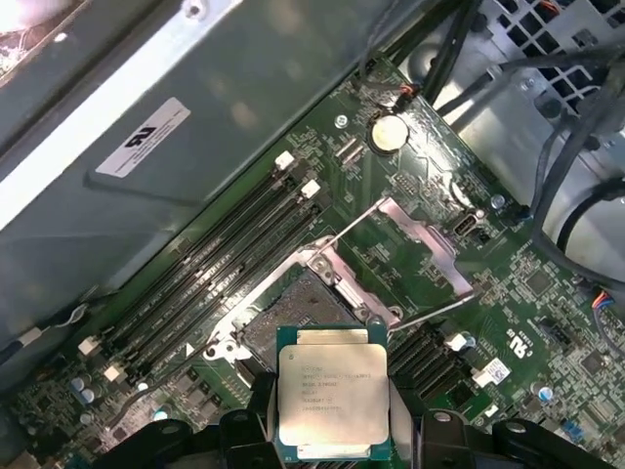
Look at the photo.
Q: From where this photo was taken, how far away is the point at x=161, y=266? Roughly is fine. Reply in plain English.
A: I'd say 22 centimetres.
Q: How far back from the lens is the point at x=381, y=334? Roughly is fine. Reply in plain English.
A: Roughly 15 centimetres.
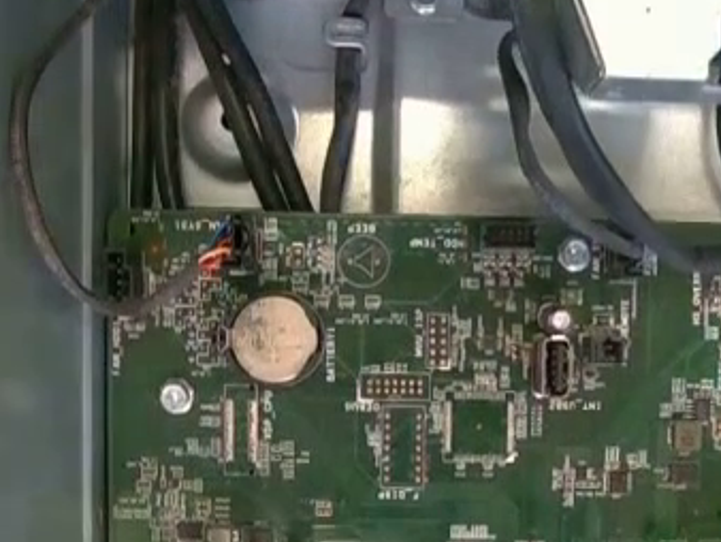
Q: From where this photo was taken, how far away is the point at x=647, y=299? Roughly is fine. Reply in plain English.
A: I'd say 20 centimetres.
Q: How far back from the lens is the point at x=86, y=28? Roughly is fine. Reply in plain English.
A: Roughly 20 centimetres.
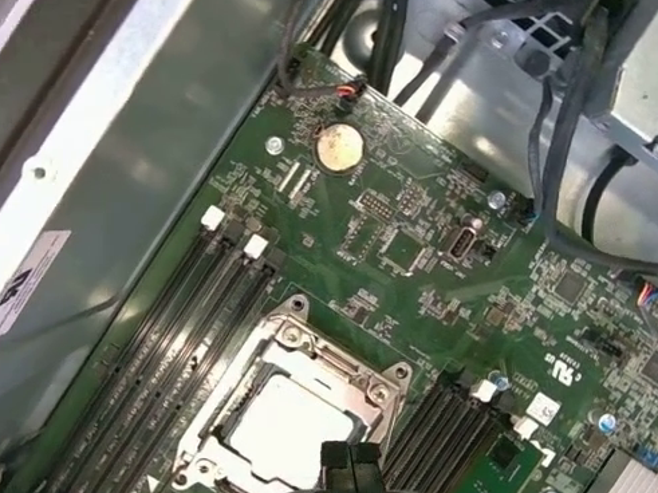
Q: From where this photo was taken, how far away is the point at x=361, y=164? Roughly is fine. Reply in plain English.
A: I'd say 23 centimetres.
Q: How far back from the lens is the point at x=224, y=204? Roughly is fine. Reply in plain English.
A: Roughly 23 centimetres.
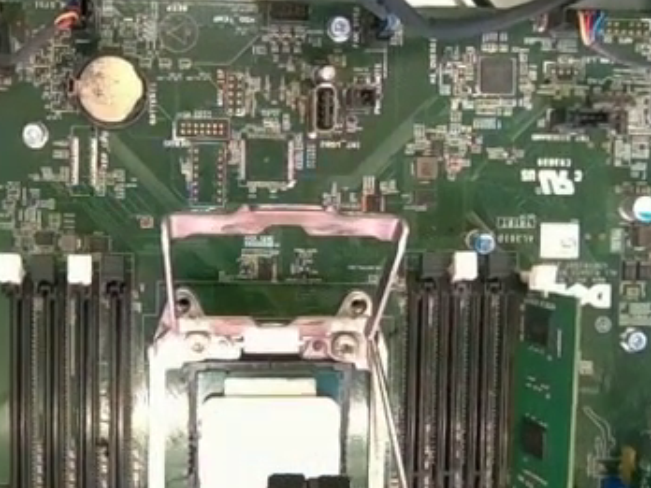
Q: From where this photo was taken, how far away is the point at x=315, y=436? Roughly is fine. Reply in plain English.
A: I'd say 23 centimetres.
Q: How far back from the lens is the point at x=584, y=210? Roughly is fine. Reply in plain English.
A: Roughly 25 centimetres.
